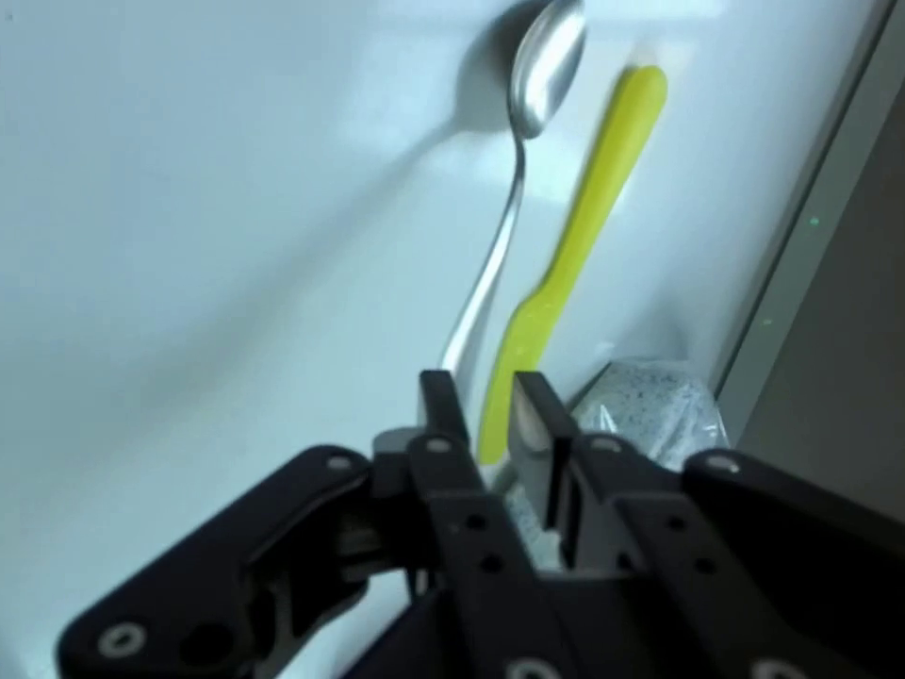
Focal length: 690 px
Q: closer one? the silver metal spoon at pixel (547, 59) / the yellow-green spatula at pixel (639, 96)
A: silver metal spoon
